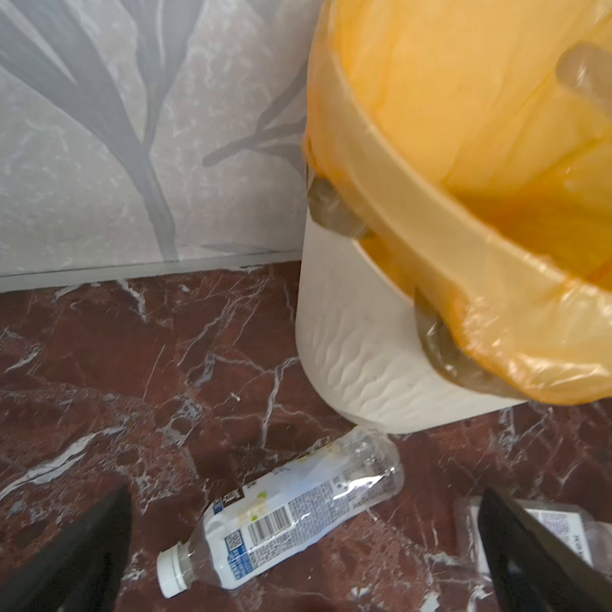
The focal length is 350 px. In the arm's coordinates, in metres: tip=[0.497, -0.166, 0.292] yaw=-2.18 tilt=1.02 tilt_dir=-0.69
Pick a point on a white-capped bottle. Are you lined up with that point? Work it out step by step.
White-capped bottle: at (256, 526)
Where the gripper would land, going straight down: (267, 529)
Error right in the image ≈ -0.008 m
Error up in the image ≈ 0.002 m
Image right, in the arm's axes = (cos(yaw), sin(yaw)) = (cos(-2.18), sin(-2.18)) = (-0.572, -0.820)
Image up, in the arm's axes = (-sin(yaw), cos(yaw)) = (0.820, -0.572)
Move = error right × image right + error up × image up = -0.008 × (-0.572, -0.820) + 0.002 × (0.820, -0.572) = (0.006, 0.005) m
New position = tip + move = (0.497, -0.166) + (0.006, 0.005) = (0.503, -0.161) m
Length of the move = √(0.006² + 0.005²) = 0.008 m
Lined up (within 0.02 m)? 0.008 < 0.02, so yes
